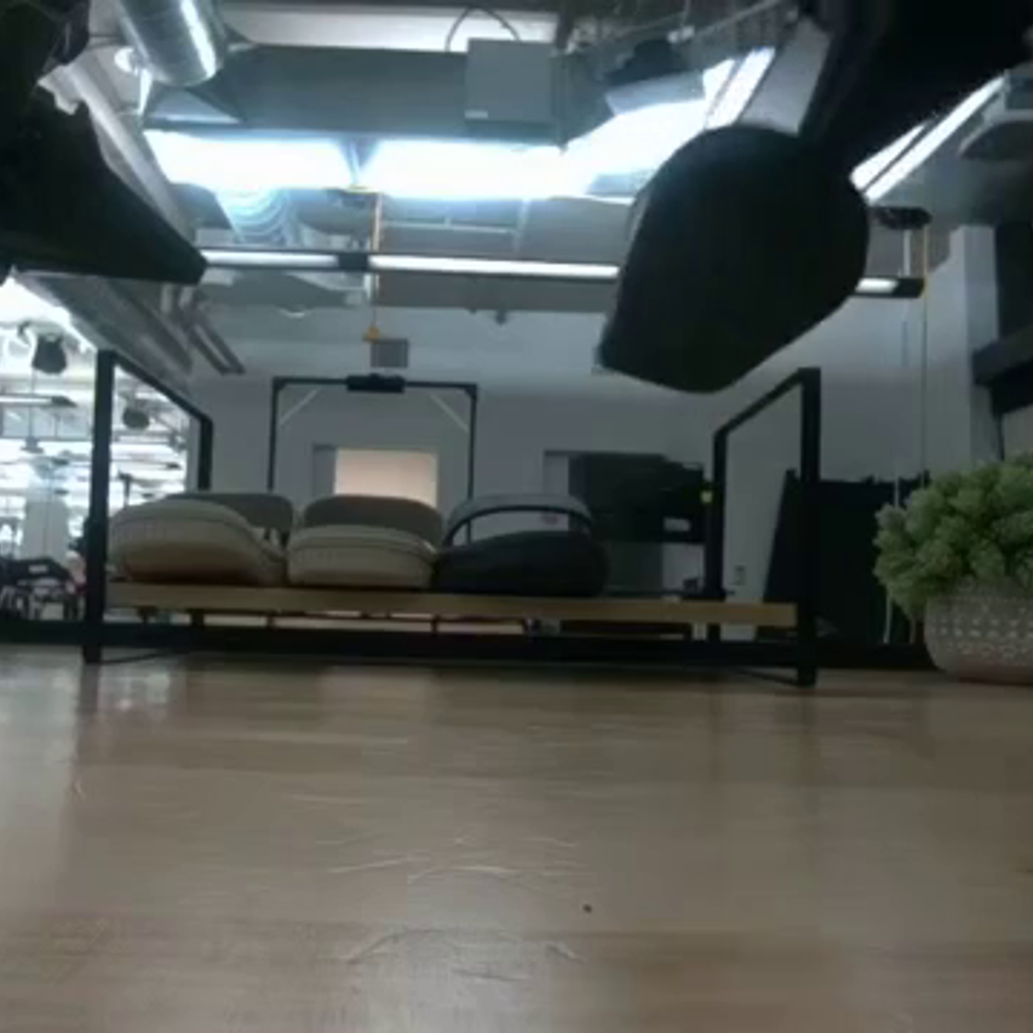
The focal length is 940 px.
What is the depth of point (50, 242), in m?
0.37
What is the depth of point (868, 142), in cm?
33.2
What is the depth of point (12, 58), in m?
0.30
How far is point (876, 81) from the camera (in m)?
0.32
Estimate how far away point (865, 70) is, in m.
0.32
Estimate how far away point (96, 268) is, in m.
0.40
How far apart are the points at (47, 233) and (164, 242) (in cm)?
4.9
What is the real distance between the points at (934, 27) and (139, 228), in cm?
30.7
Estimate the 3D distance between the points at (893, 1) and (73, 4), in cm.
30.4
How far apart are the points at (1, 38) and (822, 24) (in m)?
0.33
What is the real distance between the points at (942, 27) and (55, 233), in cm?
33.2
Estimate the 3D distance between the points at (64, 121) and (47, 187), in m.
0.03
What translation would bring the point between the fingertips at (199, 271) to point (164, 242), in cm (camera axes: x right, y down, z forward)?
-1.0, -0.8, -1.6
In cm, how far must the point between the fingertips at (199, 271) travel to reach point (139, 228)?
3.2
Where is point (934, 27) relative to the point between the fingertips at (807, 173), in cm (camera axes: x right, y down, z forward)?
3.2, -3.9, -2.8
